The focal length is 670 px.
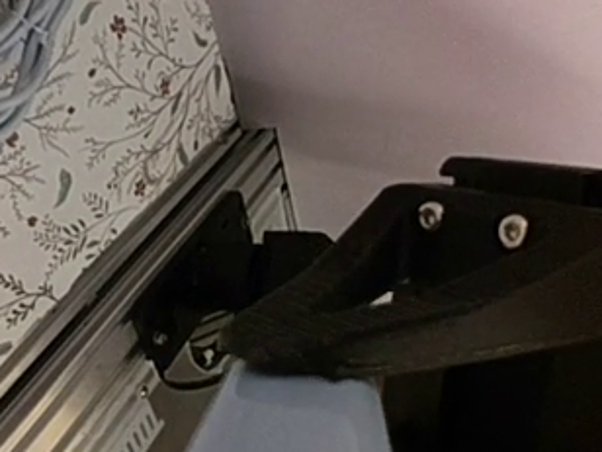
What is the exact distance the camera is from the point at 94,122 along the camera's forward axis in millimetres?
466

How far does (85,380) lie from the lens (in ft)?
1.52

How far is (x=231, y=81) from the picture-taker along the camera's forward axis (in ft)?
2.34

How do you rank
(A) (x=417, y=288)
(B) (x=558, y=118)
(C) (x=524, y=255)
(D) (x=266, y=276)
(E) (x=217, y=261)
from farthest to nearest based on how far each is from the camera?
(B) (x=558, y=118) → (E) (x=217, y=261) → (D) (x=266, y=276) → (A) (x=417, y=288) → (C) (x=524, y=255)

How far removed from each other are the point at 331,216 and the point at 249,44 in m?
0.22

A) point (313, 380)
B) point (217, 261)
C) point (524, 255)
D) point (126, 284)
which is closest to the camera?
point (313, 380)

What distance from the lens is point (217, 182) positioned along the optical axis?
636mm

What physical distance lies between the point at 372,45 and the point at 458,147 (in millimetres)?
137

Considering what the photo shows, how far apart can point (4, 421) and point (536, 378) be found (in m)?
0.36

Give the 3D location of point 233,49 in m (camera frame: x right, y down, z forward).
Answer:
(-0.071, -0.188, 0.692)

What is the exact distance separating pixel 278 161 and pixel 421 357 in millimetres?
664

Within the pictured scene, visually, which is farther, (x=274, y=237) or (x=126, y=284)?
(x=274, y=237)

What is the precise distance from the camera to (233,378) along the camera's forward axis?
0.09 meters

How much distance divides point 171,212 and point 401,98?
0.26m

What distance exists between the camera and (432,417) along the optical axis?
161 mm

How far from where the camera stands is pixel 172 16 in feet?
1.82

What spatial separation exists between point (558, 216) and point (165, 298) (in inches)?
17.99

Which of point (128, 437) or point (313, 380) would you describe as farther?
point (128, 437)

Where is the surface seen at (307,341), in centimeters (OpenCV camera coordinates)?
(0.1, 1.7, 9.6)

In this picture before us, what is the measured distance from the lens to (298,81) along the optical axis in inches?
27.19

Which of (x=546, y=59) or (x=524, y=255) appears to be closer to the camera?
(x=524, y=255)

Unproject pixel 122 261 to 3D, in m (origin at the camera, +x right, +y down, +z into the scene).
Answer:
(-0.138, 0.028, 0.503)

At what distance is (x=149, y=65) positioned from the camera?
0.53 metres
